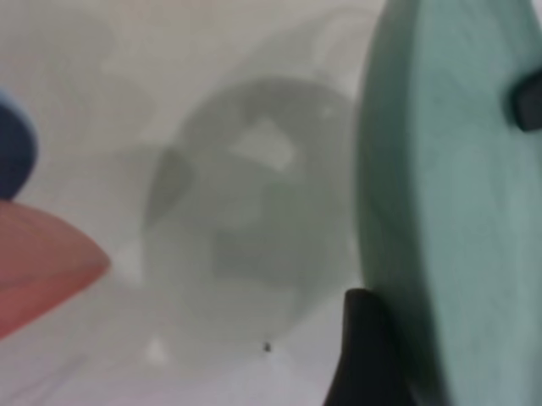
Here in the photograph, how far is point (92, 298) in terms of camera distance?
0.815ft

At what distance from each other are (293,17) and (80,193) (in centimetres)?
17.4

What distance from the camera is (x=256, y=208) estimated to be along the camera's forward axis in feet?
0.97

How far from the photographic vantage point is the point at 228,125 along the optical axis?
11.73 inches

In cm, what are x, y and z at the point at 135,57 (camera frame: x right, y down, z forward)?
(-7.6, -8.2, 27.9)

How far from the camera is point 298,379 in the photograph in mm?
291

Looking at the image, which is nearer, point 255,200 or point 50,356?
point 50,356

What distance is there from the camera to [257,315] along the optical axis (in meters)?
0.29

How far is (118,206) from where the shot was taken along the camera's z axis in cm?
26.2

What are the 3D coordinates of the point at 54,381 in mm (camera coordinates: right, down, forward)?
(-100, 78, 235)

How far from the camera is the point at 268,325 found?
288mm

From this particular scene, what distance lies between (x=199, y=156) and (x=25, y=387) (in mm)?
139

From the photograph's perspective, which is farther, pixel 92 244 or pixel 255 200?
pixel 255 200

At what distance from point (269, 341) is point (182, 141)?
120 mm

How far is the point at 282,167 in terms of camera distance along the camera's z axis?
310 mm

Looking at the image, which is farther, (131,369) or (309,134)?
(309,134)

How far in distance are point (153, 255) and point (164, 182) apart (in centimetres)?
4.0

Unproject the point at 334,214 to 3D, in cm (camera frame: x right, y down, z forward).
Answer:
(3.6, 0.3, 32.2)

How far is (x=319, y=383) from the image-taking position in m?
0.30

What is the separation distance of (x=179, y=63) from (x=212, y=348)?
0.16 m

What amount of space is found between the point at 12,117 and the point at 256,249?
0.14 m
